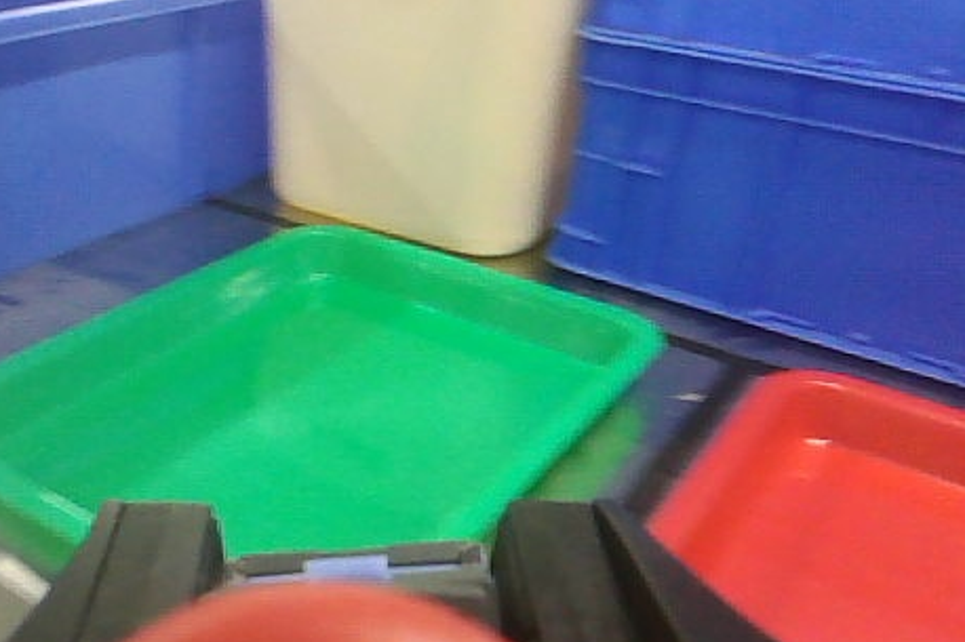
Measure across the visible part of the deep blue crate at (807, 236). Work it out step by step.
True span ≈ 15.7 cm
Edge pixels: (790, 333), (838, 72)
Span in the image = sqrt((838 - 790)^2 + (333 - 72)^2) = 265 px
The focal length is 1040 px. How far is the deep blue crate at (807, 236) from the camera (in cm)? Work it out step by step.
Distance = focal length * true span / span in the image = 1040 * 15.7 / 265 = 61.6 cm
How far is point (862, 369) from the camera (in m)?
0.604
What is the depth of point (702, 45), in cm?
60.3
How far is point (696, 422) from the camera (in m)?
0.551
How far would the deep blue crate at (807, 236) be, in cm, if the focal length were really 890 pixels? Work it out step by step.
Distance = focal length * true span / span in the image = 890 * 15.7 / 265 = 52.7 cm
